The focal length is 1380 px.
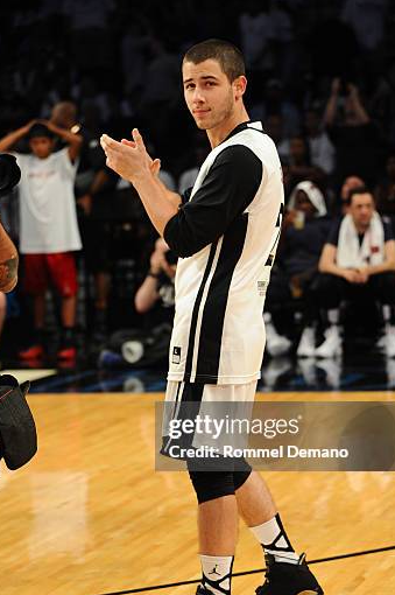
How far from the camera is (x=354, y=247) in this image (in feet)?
36.3

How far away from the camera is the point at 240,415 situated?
4.37 metres

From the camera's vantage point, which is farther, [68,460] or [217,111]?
[68,460]

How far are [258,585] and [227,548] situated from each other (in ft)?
2.43

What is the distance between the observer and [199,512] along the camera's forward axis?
14.3ft

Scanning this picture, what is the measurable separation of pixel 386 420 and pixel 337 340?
266 cm

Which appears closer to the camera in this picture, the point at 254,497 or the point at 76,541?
the point at 254,497

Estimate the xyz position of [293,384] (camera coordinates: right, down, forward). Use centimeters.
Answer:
(67, 61, 965)

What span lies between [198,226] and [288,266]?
24.7 feet

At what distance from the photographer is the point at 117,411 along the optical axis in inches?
346

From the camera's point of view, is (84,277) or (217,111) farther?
(84,277)

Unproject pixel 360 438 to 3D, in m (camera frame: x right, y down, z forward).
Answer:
(0.92, 0.79, 7.74)

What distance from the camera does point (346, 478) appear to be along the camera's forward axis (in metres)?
6.82

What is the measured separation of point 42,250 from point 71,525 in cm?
599

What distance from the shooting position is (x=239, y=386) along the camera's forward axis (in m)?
4.38

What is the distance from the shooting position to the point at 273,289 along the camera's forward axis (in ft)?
37.4

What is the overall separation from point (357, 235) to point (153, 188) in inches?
274

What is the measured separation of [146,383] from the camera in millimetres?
9934

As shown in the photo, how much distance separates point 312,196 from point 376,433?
13.6ft

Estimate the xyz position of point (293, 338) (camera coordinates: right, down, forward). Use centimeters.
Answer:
(82, 35, 1179)

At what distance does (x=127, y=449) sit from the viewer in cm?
755

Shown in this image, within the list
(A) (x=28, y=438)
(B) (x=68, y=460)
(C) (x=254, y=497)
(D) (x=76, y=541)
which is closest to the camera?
(A) (x=28, y=438)

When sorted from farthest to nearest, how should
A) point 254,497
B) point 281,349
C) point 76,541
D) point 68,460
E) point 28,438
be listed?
1. point 281,349
2. point 68,460
3. point 76,541
4. point 254,497
5. point 28,438
